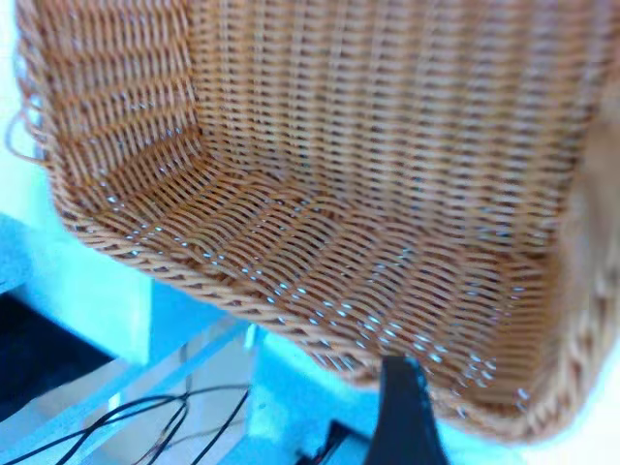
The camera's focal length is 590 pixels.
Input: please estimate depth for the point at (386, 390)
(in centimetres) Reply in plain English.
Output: In camera coordinates, the point at (386, 390) has a depth of 10.7 centimeters.
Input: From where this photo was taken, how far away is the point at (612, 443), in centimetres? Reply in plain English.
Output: The point at (612, 443) sits 37.6 centimeters from the camera.
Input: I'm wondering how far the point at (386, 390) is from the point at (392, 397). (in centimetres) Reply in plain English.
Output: The distance from the point at (392, 397) to the point at (386, 390) is 0.3 centimeters.
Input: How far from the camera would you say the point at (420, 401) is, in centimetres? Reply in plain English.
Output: From where the picture was taken, the point at (420, 401) is about 10.4 centimeters away.
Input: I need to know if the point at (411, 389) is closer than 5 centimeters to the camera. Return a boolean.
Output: false
